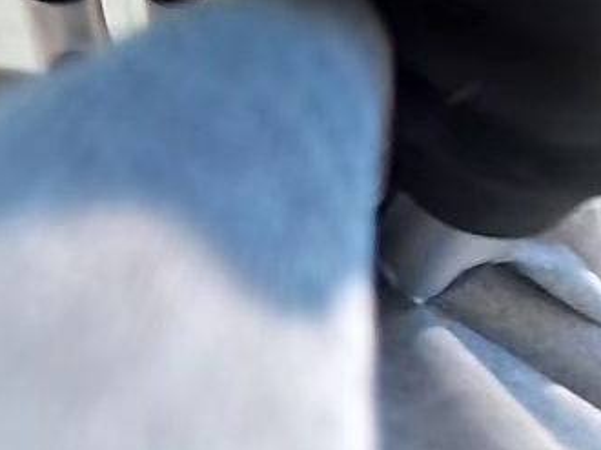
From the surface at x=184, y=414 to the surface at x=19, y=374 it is 1.9 cm.
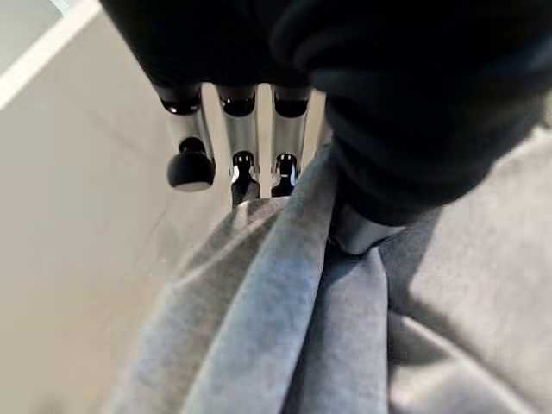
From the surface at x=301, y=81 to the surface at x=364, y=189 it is 3.7 cm.
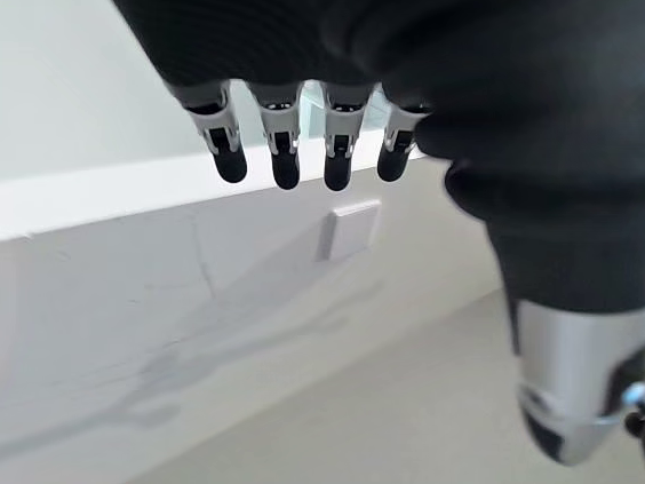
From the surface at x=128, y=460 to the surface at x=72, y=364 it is 25.6 cm.
